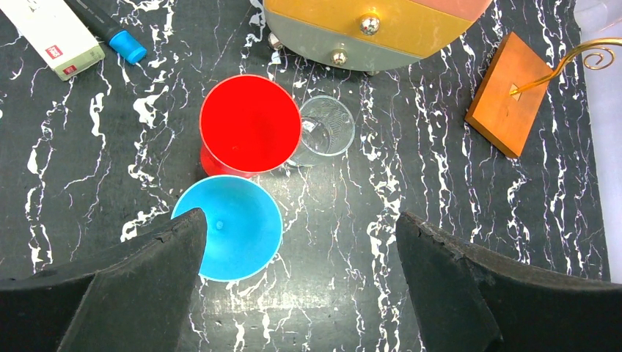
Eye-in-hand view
Query: Scanning sideways across the image, starting from which edge, left or right, would the white box near column 44, row 18 turn up later?
Result: right
Query: If the centre marker had to be moved to sit on the white box near column 44, row 18, should the marker go right or left?
Result: left
Query: Relative to the red cup, which way, left or right in the camera view, is the gripper's sideways misalignment?
Result: right
